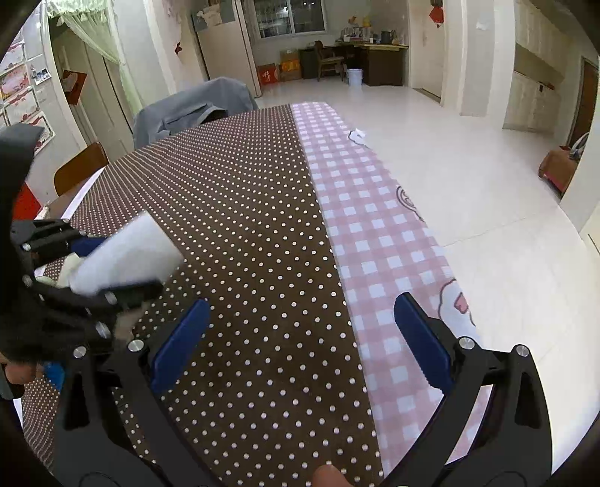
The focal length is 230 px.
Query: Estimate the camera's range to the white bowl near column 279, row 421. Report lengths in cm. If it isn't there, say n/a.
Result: n/a
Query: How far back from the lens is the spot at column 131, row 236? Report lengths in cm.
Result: 14.0cm
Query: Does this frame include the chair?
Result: Yes
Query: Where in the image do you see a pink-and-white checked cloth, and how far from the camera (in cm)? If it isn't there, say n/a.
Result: column 374, row 225, 22.3cm
